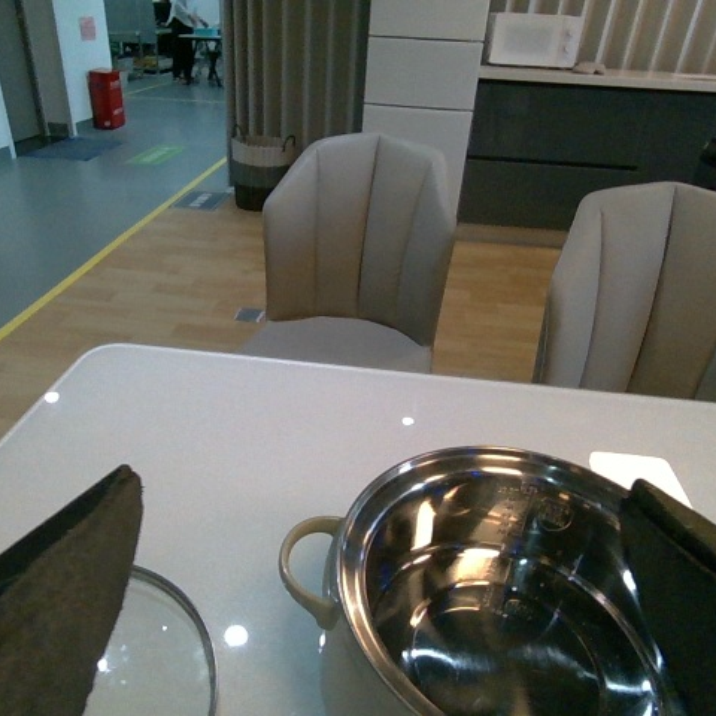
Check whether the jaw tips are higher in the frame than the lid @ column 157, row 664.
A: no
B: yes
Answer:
B
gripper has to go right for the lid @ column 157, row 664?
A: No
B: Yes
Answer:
A
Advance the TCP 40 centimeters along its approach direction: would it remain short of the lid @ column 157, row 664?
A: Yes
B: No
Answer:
B
